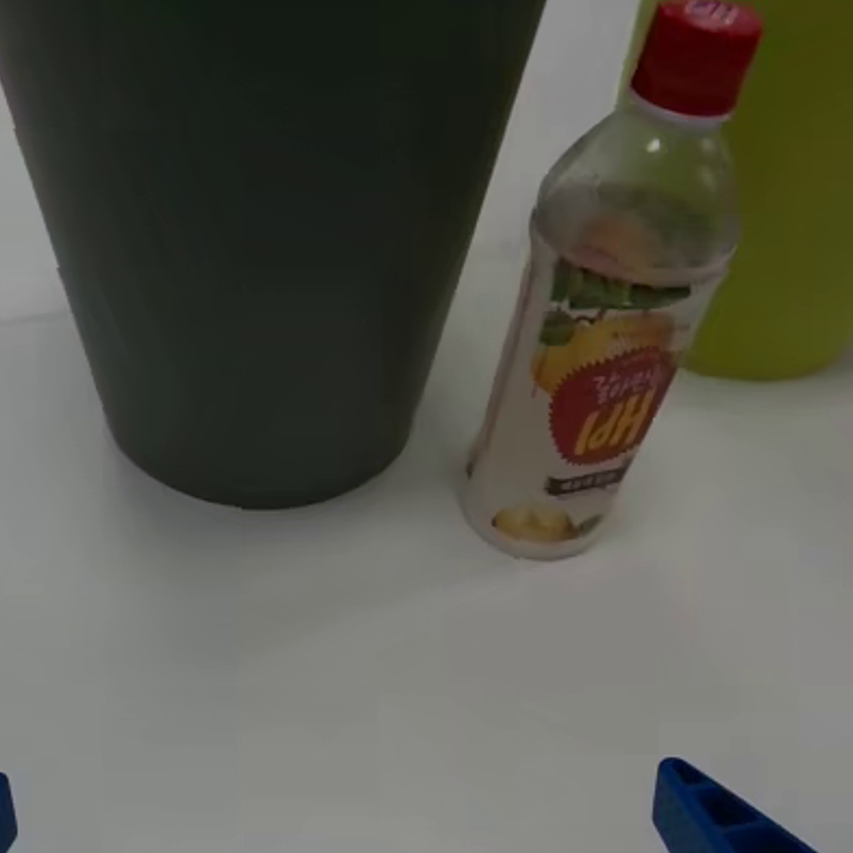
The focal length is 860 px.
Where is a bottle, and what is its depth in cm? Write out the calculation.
Location: (627, 249)
Edge pixels: (531, 250), (705, 304)
Apparent span = √((705 - 531)² + (304 - 250)²) = 182 px
Real span ≈ 6.2 cm
Depth = focal length · real span / apparent span = 860 · 6.2 / 182 = 29.3 cm
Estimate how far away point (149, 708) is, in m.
0.329
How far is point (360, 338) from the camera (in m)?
0.322
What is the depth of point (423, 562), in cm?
38.2
